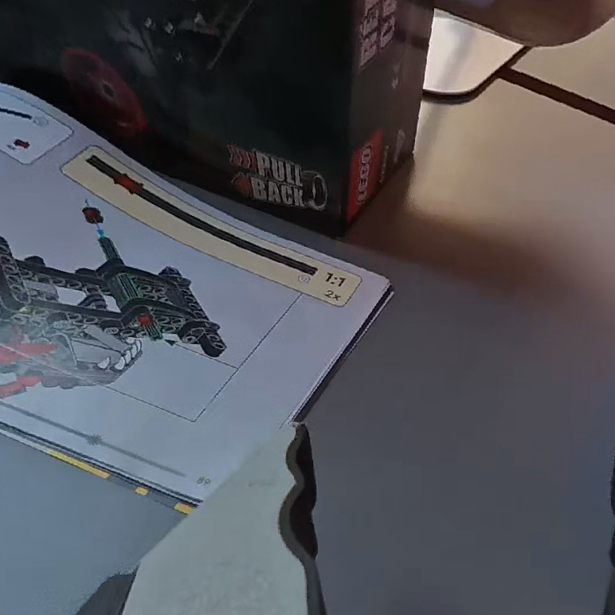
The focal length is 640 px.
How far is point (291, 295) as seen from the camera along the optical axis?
26.7 centimetres

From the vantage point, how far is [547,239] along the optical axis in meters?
0.310

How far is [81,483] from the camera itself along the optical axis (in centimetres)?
20.0

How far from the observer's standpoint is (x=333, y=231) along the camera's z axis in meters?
0.295

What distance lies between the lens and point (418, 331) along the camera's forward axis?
10.09 inches

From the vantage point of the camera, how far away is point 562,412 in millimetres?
226

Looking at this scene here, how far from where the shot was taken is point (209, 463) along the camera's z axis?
0.674 feet
